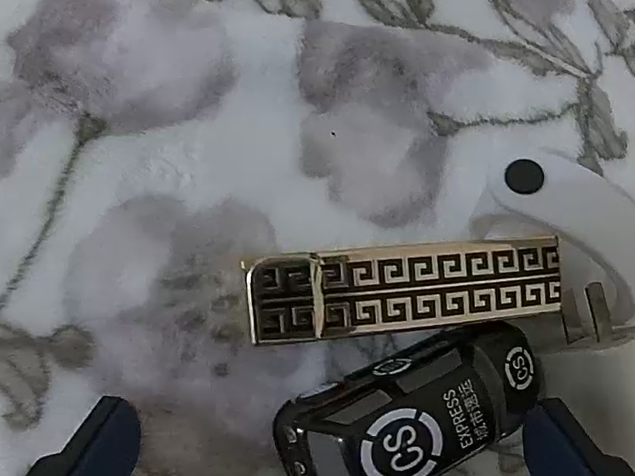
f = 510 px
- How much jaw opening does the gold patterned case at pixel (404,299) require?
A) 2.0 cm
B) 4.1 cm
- A)
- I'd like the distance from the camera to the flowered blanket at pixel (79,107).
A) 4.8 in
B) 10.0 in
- A)
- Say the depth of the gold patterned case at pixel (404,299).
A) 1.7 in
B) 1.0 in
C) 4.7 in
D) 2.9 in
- C)
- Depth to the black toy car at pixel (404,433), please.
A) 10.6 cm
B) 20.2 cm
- A)
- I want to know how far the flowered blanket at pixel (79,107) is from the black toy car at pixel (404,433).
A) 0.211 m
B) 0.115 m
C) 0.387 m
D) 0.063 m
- B)
